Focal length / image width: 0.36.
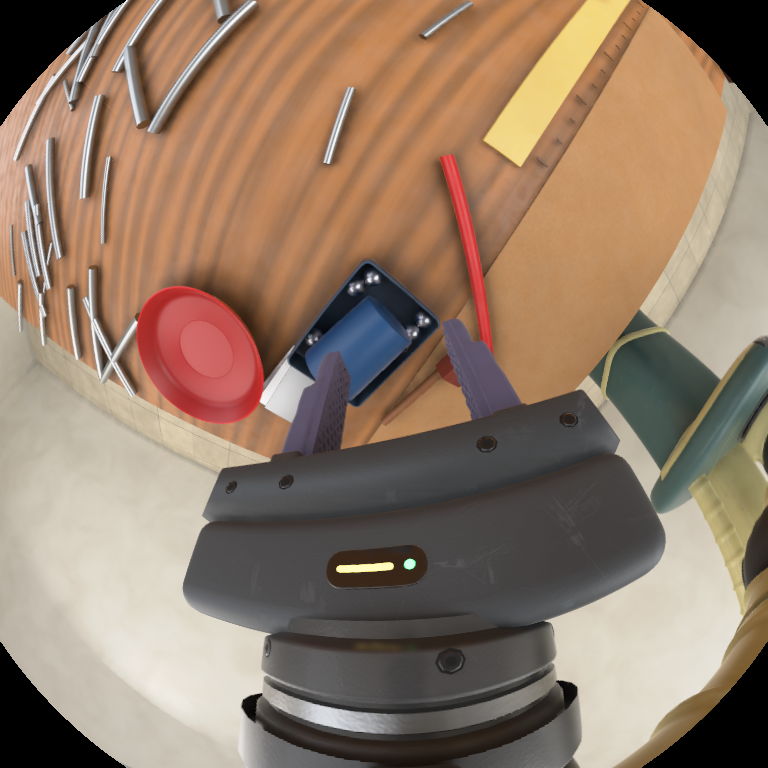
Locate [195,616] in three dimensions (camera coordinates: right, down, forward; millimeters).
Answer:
(-1154, 1423, 993)

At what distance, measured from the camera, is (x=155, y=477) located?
150.3cm

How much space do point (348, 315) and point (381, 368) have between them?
0.250 feet

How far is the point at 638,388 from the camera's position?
0.469 metres

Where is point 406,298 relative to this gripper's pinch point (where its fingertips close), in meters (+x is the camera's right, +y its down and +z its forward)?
(0.025, -0.098, 0.214)

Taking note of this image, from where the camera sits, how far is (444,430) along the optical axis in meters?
0.065

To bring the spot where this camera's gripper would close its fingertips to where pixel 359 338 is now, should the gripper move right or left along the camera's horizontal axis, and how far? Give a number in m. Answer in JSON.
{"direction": "left", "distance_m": 0.033}

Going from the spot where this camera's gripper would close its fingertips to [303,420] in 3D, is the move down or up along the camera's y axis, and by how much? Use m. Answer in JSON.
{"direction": "down", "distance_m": 0.033}

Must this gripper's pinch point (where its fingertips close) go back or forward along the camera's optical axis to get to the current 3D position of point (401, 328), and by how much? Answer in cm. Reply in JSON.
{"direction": "forward", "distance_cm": 19.6}

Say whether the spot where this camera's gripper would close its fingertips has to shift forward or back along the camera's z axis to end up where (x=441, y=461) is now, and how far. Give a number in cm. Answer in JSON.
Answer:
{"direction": "back", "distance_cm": 9.3}

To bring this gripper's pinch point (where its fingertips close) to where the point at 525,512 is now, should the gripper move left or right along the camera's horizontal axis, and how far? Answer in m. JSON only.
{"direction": "right", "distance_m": 0.020}

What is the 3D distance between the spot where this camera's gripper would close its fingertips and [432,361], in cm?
28.0

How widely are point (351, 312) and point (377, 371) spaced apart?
79mm

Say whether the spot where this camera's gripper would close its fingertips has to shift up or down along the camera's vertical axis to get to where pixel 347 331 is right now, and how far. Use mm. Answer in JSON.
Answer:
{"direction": "up", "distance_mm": 42}

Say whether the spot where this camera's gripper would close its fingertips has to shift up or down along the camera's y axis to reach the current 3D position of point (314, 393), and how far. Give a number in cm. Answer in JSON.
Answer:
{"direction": "down", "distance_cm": 2.2}

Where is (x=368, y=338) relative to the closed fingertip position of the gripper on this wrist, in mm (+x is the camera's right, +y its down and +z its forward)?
(-23, -33, 157)

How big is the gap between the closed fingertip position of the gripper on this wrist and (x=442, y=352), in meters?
0.276

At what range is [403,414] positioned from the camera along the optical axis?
0.486 metres

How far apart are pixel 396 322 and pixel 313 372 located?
0.122m

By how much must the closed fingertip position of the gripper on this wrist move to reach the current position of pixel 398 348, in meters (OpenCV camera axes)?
(0.011, -0.024, 0.173)
